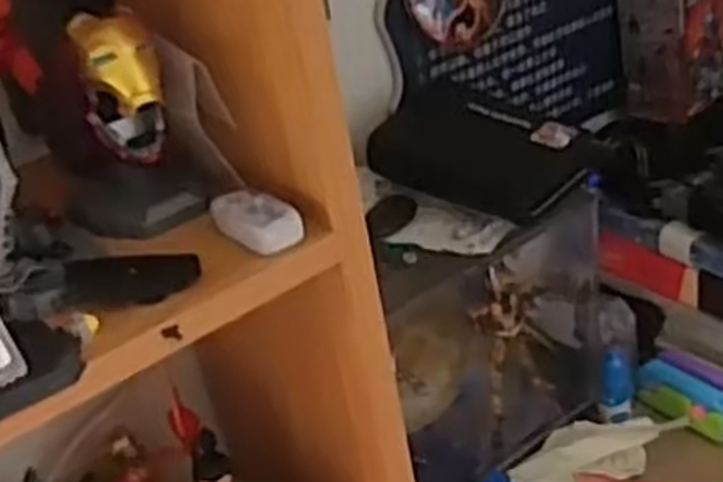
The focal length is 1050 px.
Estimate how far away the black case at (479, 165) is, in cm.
57.8
